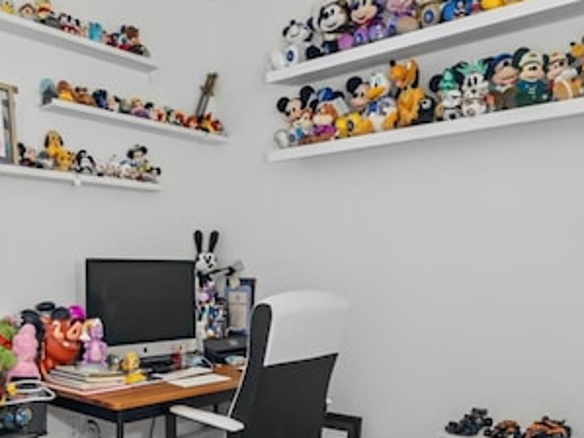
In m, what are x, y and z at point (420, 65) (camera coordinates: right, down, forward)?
(0.53, -0.65, 2.92)

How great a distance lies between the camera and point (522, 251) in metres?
2.63

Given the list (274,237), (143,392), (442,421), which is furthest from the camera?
(274,237)

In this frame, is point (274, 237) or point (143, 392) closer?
point (143, 392)

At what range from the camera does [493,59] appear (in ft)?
8.76

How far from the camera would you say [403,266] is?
2.91 meters

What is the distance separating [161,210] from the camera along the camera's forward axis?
3241 millimetres

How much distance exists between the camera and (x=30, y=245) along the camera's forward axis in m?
2.61

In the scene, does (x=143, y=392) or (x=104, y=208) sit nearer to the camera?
(x=143, y=392)

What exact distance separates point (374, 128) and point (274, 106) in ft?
2.23

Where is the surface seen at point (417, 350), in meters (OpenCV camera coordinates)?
(0.53, 0.58, 2.84)

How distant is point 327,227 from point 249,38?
3.74ft

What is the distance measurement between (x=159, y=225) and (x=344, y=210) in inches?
36.8

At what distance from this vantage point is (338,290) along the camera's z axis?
10.1 feet

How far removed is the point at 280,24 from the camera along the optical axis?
3384 millimetres

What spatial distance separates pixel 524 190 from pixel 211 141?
5.19ft

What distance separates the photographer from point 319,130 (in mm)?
3053

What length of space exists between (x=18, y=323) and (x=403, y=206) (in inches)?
68.4

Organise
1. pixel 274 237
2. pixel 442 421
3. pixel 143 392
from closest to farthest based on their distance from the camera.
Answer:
pixel 143 392, pixel 442 421, pixel 274 237

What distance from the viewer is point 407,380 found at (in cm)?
286

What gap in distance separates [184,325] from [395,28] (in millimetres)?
1563

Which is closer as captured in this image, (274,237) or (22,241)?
(22,241)

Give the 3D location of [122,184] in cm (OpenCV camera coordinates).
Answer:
(-81, -16, 296)
